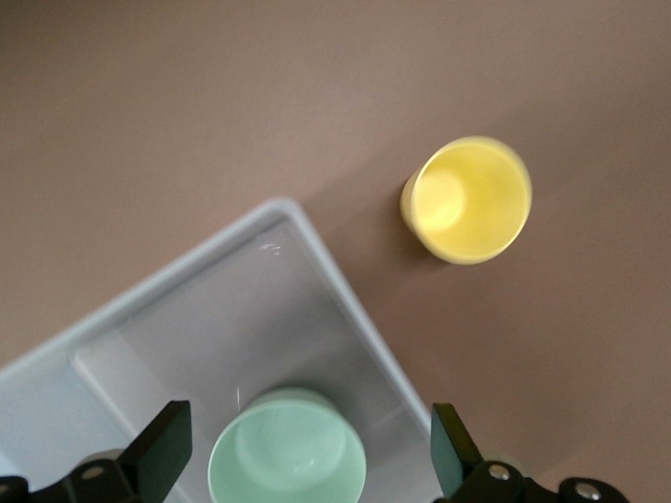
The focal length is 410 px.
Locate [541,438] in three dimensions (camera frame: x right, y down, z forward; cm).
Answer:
(18.9, 17.0, 37.6)

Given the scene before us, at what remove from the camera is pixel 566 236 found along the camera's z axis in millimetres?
350

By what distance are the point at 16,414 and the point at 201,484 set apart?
15.9cm

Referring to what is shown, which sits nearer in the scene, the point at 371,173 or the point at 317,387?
the point at 371,173

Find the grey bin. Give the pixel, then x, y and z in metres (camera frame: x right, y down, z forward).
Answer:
(314, 253), at (-0.020, -0.002, 0.334)

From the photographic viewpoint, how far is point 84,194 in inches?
12.44

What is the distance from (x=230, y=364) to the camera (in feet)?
1.124

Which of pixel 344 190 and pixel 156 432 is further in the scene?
pixel 344 190

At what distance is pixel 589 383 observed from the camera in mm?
371

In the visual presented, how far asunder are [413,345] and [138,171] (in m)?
0.267

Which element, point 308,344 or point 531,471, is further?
point 531,471

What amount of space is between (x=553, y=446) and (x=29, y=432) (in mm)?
453

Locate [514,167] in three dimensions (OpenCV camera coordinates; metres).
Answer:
(0.118, -0.060, 0.271)

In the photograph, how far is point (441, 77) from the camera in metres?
0.324

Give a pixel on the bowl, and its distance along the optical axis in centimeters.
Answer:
(288, 457), 36.0 centimeters

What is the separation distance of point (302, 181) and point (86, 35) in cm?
19.3

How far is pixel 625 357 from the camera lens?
1.215ft

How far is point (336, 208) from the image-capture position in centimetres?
33.1

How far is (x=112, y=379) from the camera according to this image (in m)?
0.334
